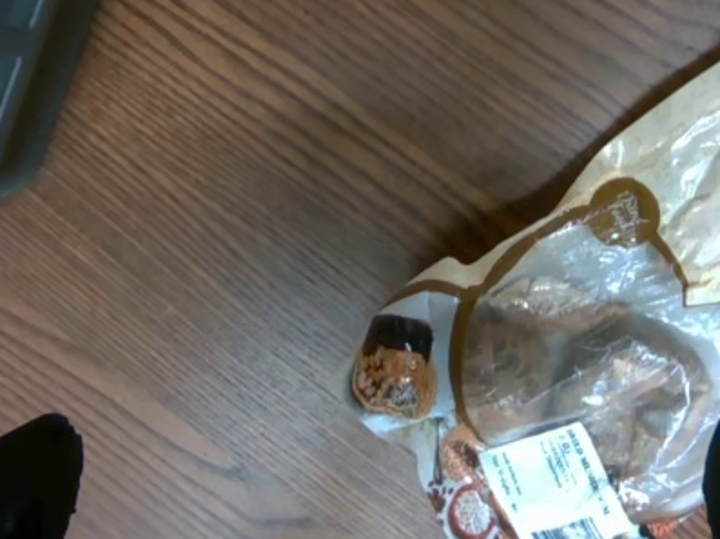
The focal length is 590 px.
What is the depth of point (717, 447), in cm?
9.0
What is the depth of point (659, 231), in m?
0.190
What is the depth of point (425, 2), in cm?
21.0
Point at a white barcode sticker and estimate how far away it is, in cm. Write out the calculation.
Pixel: (552, 490)
Opposite edges: (511, 517), (602, 472)
Apparent span = √((602 - 511)² + (517 - 472)²) = 102 px
Physical span ≈ 3.7 cm
Depth = focal length × physical span / apparent span = 590 × 3.7 / 102 = 21.4 cm
